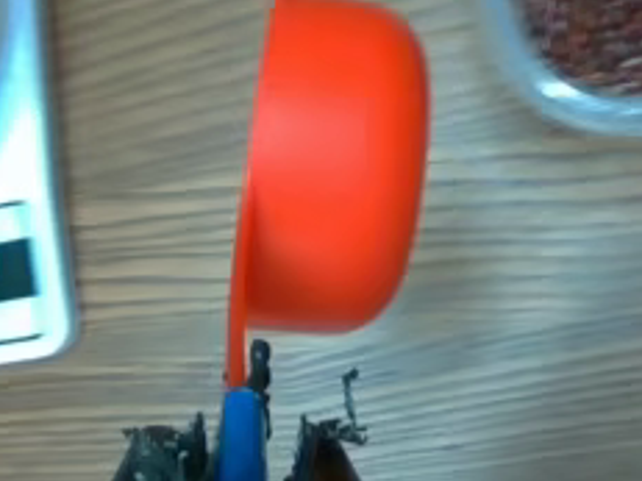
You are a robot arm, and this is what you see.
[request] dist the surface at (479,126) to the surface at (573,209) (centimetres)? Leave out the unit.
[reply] 4.7
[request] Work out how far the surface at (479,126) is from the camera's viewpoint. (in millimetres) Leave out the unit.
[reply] 348
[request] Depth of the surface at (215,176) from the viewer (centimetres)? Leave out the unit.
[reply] 36.6
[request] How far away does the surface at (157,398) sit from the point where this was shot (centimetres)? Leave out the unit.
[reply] 36.1
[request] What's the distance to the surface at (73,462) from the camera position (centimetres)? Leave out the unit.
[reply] 36.5
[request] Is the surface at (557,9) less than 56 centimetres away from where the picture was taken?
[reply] yes
